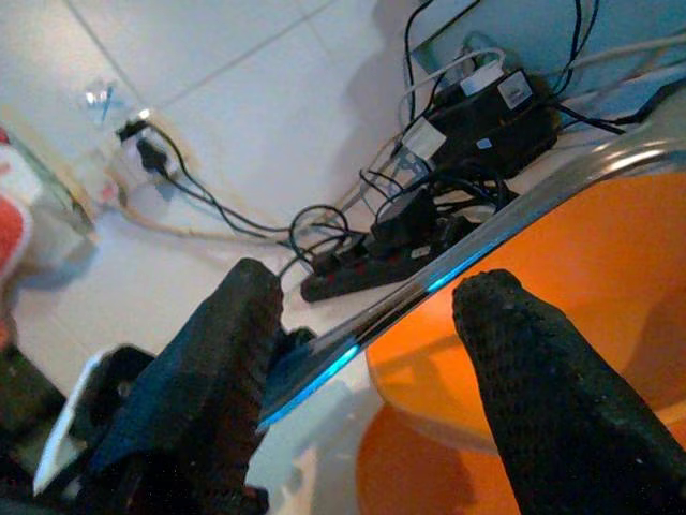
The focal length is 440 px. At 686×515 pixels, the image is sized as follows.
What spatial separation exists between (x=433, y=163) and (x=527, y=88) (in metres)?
0.148

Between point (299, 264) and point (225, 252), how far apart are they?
0.396ft

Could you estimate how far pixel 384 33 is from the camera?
718 millimetres

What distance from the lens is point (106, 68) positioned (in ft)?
2.032

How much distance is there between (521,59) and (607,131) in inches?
5.85

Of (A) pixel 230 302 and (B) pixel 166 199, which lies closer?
(A) pixel 230 302

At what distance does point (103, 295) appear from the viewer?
64.6 cm

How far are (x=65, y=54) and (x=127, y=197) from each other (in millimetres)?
214

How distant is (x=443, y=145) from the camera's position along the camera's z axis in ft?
1.933

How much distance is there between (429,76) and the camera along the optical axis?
664mm

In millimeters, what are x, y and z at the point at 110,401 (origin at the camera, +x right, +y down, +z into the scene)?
(-102, 67, 187)

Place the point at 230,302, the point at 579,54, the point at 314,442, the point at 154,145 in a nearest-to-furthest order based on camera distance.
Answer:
the point at 230,302
the point at 314,442
the point at 579,54
the point at 154,145

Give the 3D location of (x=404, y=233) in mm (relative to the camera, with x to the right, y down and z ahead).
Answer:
(64, -18, 459)

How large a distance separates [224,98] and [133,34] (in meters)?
0.152

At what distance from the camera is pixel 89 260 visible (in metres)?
0.637

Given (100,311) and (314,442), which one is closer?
(314,442)

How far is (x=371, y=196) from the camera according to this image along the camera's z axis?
2.416 feet

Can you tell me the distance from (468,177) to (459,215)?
60 millimetres

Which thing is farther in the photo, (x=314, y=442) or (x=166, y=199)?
(x=166, y=199)

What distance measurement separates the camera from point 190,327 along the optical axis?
0.242 feet

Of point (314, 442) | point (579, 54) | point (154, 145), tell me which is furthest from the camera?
point (154, 145)

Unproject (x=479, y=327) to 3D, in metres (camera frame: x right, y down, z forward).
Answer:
(0.029, 0.017, 0.092)

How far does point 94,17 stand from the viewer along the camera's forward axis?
0.612 metres
